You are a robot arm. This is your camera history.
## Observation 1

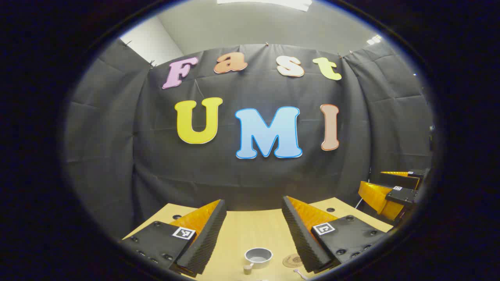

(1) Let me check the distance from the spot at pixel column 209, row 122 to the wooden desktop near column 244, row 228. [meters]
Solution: Roughly 0.768 meters
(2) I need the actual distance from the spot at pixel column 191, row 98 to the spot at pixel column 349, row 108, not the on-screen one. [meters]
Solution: Roughly 1.230 meters
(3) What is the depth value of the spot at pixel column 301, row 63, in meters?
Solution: Roughly 0.732 meters
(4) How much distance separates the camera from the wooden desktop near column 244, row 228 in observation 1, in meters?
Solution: Roughly 0.550 meters
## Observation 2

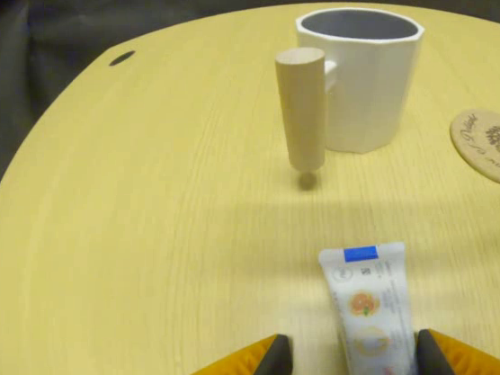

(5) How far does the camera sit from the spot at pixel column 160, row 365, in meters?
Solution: Roughly 0.130 meters
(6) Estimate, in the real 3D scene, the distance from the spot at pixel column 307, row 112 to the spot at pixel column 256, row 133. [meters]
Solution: Roughly 0.094 meters
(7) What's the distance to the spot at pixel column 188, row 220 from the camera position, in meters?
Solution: Roughly 0.179 meters
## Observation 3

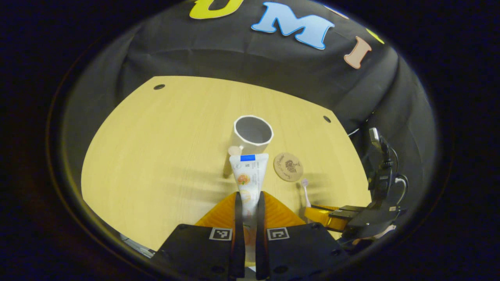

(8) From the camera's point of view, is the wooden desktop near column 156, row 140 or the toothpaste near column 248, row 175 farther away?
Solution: The wooden desktop
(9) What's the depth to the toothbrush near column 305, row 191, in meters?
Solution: Roughly 0.230 meters
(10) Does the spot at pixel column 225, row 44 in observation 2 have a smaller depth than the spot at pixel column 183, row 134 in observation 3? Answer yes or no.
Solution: No
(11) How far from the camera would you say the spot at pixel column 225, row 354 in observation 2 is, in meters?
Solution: Roughly 0.125 meters
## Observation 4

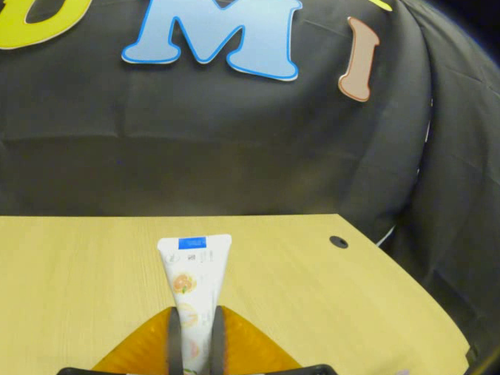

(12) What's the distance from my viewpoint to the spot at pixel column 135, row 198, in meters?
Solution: Roughly 0.539 meters
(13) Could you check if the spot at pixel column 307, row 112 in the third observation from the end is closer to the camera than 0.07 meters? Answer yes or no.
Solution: No
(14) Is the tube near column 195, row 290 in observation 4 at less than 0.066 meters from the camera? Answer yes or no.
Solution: No
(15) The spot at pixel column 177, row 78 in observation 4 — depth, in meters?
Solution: Roughly 0.463 meters
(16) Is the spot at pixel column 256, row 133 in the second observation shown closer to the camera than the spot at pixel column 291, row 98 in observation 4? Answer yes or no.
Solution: Yes
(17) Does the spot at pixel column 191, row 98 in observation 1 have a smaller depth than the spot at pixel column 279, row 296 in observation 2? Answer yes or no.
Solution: No
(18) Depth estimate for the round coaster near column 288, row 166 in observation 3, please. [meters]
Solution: Roughly 0.275 meters
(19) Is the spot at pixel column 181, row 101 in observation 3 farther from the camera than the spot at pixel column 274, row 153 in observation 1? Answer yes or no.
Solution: No
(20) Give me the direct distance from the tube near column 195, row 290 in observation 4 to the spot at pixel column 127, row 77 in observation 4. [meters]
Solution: Roughly 0.514 meters
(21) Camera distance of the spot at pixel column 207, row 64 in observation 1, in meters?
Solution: Roughly 0.745 meters
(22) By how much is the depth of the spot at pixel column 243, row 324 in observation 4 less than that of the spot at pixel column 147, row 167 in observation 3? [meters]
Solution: 0.068 meters
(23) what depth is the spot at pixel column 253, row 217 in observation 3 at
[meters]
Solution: Roughly 0.107 meters
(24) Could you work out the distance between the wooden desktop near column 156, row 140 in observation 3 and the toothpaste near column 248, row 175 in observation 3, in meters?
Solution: Roughly 0.241 meters
